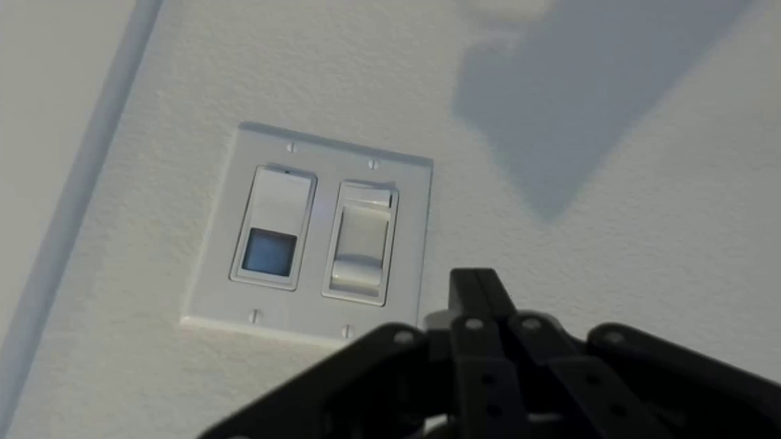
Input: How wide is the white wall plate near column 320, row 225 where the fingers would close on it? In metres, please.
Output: 0.115 m
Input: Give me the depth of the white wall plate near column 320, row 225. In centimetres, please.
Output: 26.7 cm
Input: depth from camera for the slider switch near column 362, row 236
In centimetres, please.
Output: 27.0 cm
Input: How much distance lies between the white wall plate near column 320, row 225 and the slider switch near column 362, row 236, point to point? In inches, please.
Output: 0.9 in
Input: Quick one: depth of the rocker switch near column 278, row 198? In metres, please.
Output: 0.269 m
